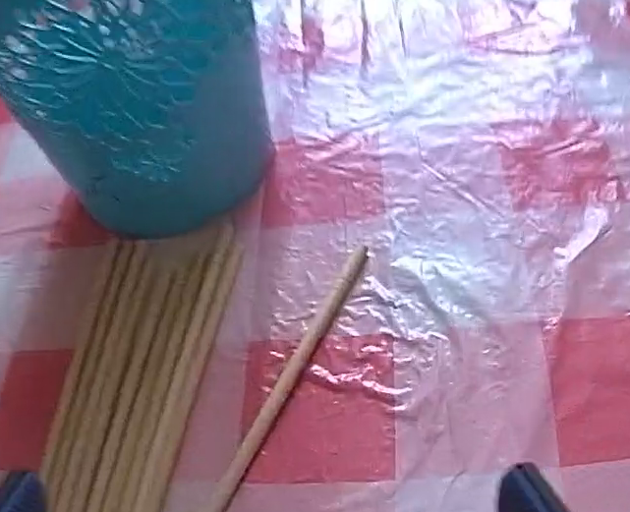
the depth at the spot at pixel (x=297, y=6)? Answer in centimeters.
37.9 centimeters

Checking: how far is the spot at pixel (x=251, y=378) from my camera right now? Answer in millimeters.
220 millimeters

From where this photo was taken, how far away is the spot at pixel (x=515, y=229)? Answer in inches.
9.6 inches

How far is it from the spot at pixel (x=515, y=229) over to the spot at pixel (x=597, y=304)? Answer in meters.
0.048 meters

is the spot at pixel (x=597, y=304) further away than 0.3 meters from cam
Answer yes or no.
no

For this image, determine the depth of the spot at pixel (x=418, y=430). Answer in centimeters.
19.7 centimeters

